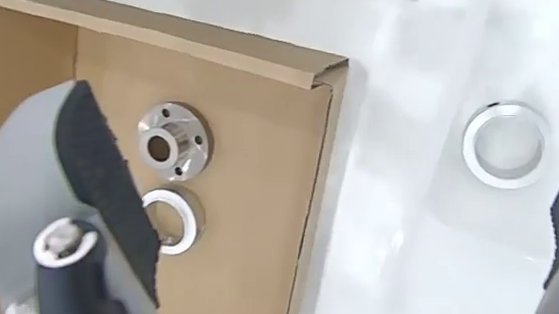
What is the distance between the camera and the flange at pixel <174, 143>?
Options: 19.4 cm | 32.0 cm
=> 32.0 cm
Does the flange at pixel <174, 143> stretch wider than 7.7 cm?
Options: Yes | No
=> No
